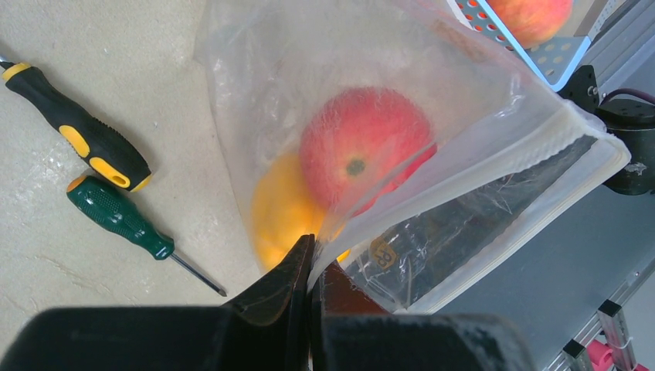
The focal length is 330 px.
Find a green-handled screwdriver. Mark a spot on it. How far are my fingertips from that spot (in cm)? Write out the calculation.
Where the fingertips would meet: pixel (315, 242), depth ~ 14.8 cm
Green-handled screwdriver: pixel (107, 208), depth ~ 23.9 cm
Ahead = object depth - fingertip depth = 23.9 - 14.8 = 9.1 cm
Right of the fingertips ~ -15.5 cm
Down from the fingertips ~ -0.9 cm
Straight-line distance = sqrt(ahead**2 + right**2 + down**2) = sqrt(9.1**2 + (-15.5)**2 + (-0.9)**2) = 18.0 cm
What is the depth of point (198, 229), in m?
0.296
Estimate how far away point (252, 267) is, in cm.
32.9
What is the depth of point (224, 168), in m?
0.290
